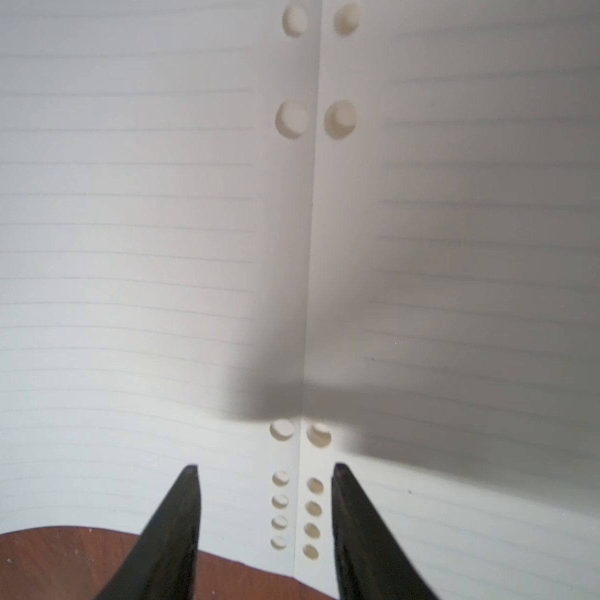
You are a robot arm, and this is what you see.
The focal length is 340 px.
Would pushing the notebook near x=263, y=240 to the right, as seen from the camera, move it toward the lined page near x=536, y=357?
yes
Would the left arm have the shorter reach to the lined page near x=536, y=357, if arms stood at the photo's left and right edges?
no
